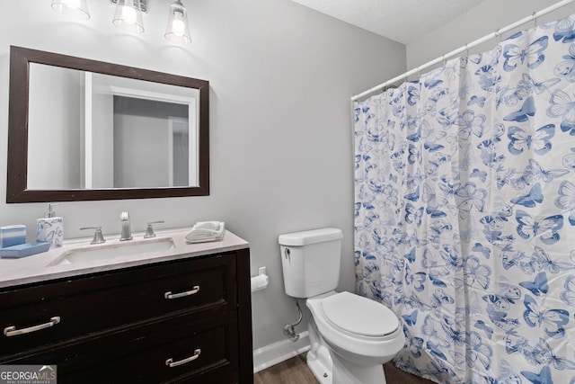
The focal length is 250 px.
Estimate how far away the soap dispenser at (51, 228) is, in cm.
107.6
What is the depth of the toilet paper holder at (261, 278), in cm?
158.3
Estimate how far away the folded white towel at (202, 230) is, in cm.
114.2
